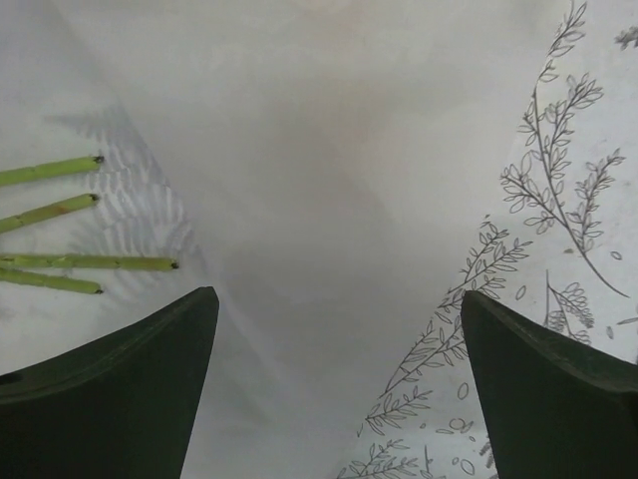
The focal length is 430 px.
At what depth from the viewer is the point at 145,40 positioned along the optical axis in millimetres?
146

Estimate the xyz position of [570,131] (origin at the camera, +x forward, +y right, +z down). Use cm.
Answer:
(13.0, 8.0, -3.4)

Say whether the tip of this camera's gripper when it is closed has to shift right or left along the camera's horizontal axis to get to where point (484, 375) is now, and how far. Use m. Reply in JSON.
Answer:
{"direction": "right", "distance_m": 0.041}

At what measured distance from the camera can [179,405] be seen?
0.118 meters

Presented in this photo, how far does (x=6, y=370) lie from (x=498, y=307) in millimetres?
217

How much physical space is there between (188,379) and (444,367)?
0.314ft

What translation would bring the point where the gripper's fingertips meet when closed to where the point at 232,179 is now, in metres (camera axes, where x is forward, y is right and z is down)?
(0.007, -0.039, -0.042)

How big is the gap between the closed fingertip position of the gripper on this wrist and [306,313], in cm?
2.5

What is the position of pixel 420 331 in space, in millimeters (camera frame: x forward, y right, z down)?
(162, 39, 35)

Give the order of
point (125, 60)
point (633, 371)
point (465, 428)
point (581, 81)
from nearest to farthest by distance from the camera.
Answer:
point (633, 371)
point (581, 81)
point (125, 60)
point (465, 428)

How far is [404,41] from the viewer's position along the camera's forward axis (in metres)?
0.131

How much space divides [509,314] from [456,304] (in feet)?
0.135

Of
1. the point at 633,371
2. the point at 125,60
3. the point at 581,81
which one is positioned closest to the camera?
the point at 633,371

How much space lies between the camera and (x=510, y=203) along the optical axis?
140 millimetres

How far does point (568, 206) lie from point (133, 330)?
136 millimetres

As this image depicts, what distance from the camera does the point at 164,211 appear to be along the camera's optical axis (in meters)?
0.165

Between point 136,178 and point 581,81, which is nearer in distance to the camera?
point 581,81

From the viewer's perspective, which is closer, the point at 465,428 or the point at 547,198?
the point at 547,198

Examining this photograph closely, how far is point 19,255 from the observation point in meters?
0.183

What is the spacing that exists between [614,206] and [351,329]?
10.2 centimetres

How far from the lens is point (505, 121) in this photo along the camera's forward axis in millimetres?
132

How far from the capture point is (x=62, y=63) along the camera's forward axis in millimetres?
154

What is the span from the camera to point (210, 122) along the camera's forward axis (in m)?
0.151

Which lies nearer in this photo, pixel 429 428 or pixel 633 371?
pixel 633 371

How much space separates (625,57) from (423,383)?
131 millimetres

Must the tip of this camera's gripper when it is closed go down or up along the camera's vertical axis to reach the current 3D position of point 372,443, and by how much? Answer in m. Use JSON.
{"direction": "down", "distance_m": 0.068}

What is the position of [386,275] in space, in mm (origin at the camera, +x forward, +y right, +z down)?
(157, 25, 13)
